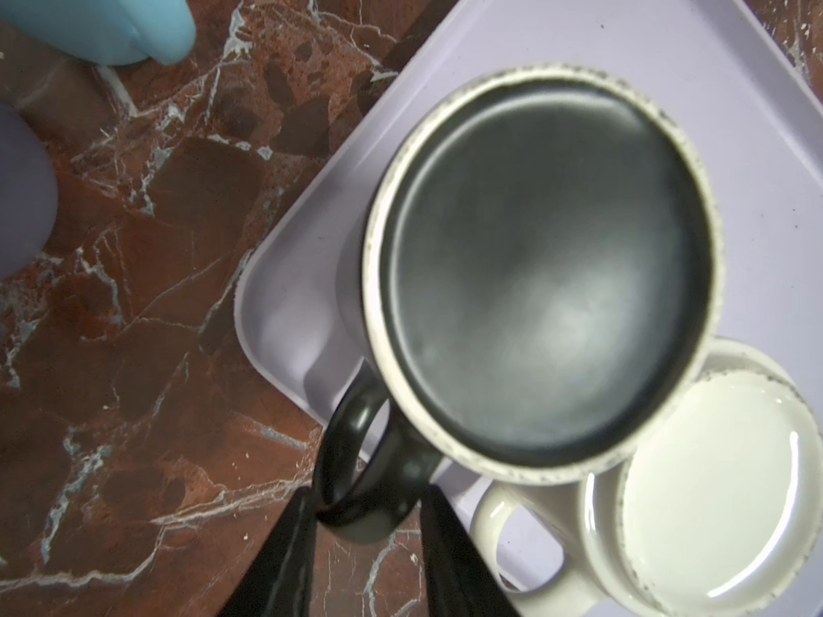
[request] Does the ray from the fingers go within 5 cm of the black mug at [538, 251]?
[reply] No.
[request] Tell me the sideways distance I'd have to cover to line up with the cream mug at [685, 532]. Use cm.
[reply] right by 8.9
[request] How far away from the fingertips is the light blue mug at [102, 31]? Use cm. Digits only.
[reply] 16.6
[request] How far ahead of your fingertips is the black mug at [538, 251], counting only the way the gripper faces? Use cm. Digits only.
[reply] 0.6
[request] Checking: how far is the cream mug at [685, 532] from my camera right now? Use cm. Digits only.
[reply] 9.7
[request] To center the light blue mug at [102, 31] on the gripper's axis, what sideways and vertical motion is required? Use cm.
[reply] left by 8.9, up by 11.3
